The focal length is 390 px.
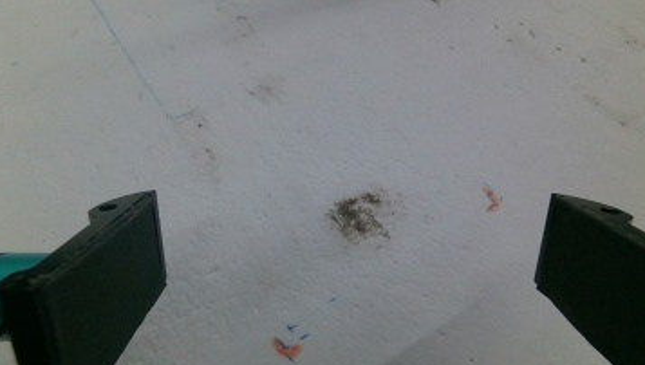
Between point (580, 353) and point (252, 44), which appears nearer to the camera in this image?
point (580, 353)

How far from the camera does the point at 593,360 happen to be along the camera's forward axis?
0.425ft

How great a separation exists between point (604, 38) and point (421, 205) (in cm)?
17.3

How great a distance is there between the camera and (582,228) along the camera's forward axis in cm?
8.4

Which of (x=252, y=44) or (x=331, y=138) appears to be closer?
(x=331, y=138)

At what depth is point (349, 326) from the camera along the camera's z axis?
0.416ft

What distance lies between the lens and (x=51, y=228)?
133mm

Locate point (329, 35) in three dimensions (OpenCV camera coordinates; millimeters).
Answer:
(4, -77, 206)

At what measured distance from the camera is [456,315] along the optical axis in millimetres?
132

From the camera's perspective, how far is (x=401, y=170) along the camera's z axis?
6.42 inches

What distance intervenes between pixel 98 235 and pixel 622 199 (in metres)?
0.194

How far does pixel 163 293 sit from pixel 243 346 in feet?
0.102

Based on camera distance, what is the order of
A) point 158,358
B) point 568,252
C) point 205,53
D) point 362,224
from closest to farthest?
point 568,252
point 158,358
point 362,224
point 205,53

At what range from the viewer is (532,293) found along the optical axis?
0.140 metres

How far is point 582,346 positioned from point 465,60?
14.1cm

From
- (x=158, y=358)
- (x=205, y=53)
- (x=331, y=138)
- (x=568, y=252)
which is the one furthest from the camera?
(x=205, y=53)

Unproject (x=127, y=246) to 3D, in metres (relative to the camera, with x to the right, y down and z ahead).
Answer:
(-0.039, 0.013, 0.076)

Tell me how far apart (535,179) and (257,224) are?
0.118 metres

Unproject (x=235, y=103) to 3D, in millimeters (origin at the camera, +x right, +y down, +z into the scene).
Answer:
(-39, -35, 173)

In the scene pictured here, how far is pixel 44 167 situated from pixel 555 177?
0.681 ft

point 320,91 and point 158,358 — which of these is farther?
point 320,91

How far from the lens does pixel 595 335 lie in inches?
3.19

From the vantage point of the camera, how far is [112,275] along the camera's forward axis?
0.071 meters
